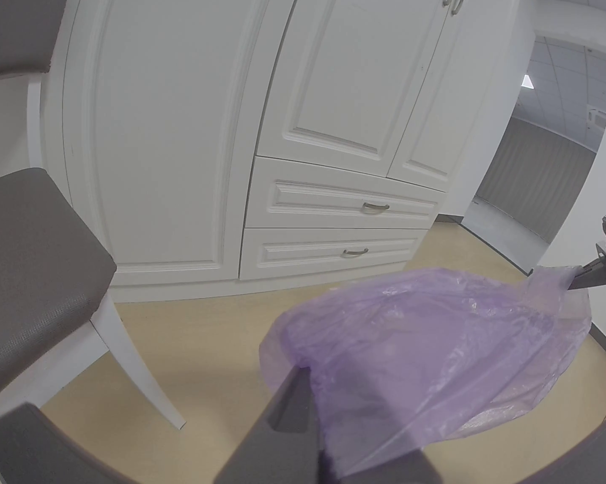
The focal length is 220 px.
**How far is pixel (349,150) from me, looking through this camera? Roughly is fine. Write numbers in words.**
fifty-three centimetres

**the depth at pixel (273,188)? Roughly is fine. Write numbers in words.**
fifty-one centimetres

**How far from the camera would you say pixel (413,149) is? Roughly is fine. Write numbers in words.**
sixty centimetres

**How far off is pixel (195,303) from whoever took this picture? Roughly is fine. Write numbers in words.**
sixty-two centimetres

**am i right that pixel (363,266) is further from camera than pixel (432,75)**
yes

**How far is pixel (259,153) from me, looking through this camera? Roughly is fine. Write numbers in words.**
forty-five centimetres

